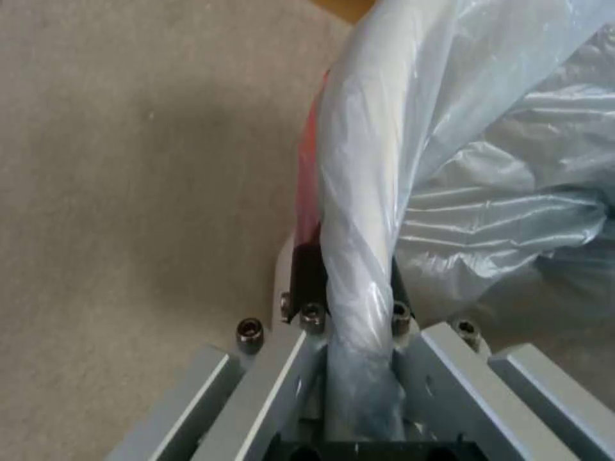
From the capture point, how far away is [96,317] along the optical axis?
27.9cm

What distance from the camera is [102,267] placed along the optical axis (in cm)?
28.5

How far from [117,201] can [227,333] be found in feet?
0.468

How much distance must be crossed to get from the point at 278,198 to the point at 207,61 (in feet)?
0.449

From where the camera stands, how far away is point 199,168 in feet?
1.075

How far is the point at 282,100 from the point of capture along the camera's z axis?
37.1cm

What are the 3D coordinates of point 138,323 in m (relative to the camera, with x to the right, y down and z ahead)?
(-0.157, 0.065, 0.290)

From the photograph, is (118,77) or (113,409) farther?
(118,77)

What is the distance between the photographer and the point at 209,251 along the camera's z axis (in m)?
0.320

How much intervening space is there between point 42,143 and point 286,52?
0.258 m

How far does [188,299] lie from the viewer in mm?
308

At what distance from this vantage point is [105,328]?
0.280m

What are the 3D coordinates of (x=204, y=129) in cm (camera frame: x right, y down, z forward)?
(-11.1, -8.2, 33.5)

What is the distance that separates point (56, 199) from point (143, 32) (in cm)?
15.2

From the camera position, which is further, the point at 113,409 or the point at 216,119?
the point at 216,119

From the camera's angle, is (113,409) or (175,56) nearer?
(113,409)

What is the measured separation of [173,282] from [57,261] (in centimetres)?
9.7

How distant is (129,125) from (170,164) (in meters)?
0.047

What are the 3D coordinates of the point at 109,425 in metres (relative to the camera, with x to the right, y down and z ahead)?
(-0.174, 0.128, 0.271)

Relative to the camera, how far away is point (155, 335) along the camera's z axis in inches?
11.54

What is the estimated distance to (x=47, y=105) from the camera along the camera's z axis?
287 mm
